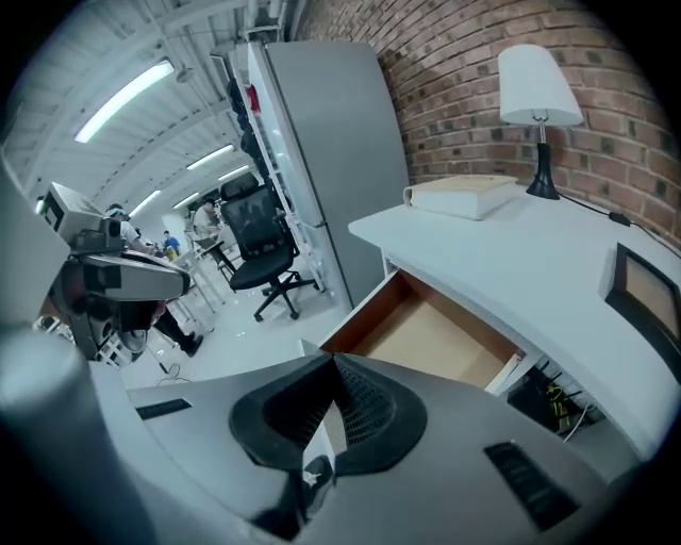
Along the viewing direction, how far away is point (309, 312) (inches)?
49.8 inches
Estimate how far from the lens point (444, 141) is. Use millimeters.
499 millimeters
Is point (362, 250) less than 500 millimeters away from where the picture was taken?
no
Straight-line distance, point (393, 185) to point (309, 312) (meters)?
1.059 meters
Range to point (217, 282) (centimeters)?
245.2 centimeters
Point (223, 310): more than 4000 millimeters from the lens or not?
no
